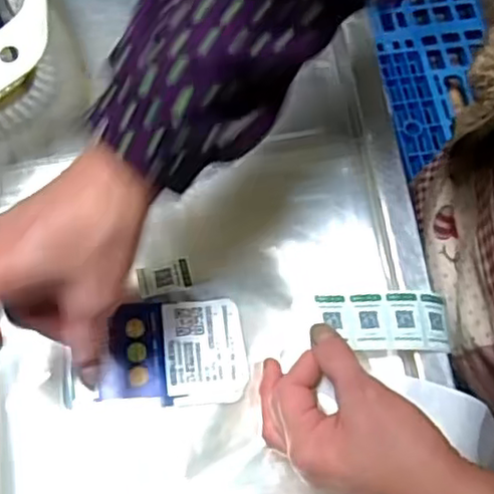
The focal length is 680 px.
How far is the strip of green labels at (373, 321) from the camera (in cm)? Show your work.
Edges: (318, 321), (446, 322)
True size ≈ 8.0 cm
Apparent size = √((446 − 318)² + (322 − 321)²) = 128 px
Depth = focal length × true size / apparent size = 680 × 8.0 / 128 = 42.5 cm
